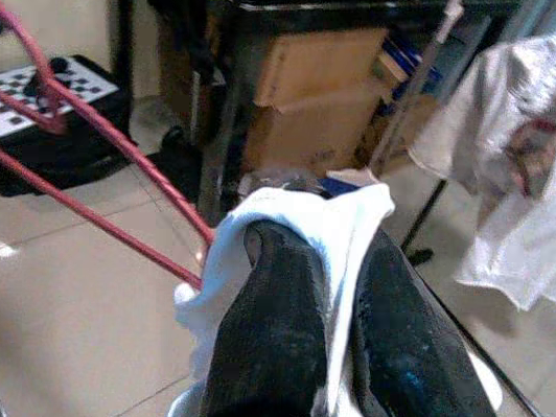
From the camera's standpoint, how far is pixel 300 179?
50.67 inches

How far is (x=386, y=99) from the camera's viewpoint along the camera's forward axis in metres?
1.33

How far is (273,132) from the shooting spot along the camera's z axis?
46.39 inches

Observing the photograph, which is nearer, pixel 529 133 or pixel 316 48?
pixel 529 133

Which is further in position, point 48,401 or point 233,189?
point 233,189

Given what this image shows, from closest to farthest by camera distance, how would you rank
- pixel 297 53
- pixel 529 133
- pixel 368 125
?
pixel 529 133
pixel 297 53
pixel 368 125

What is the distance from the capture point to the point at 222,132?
1.11 meters

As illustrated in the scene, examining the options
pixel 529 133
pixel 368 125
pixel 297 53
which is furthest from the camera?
pixel 368 125

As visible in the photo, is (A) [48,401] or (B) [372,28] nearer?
(A) [48,401]

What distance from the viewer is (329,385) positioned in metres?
0.06

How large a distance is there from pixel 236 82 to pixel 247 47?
88 mm

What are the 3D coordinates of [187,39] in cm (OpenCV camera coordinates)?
(-22.6, -42.4, 103.4)

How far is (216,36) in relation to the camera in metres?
1.00

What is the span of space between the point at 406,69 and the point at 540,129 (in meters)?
0.72

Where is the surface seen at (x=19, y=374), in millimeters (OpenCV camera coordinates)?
(-555, 356, 928)

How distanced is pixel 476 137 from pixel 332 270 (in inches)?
36.53

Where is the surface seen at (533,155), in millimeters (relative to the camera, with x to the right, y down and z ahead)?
(476, -99, 760)

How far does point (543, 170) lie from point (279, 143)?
0.69 m

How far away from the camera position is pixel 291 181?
1.26 meters

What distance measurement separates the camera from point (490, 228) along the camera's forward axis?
0.88m

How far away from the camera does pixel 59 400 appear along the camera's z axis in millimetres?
907

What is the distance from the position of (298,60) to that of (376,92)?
0.34 m

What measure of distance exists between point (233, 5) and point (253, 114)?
0.32 metres
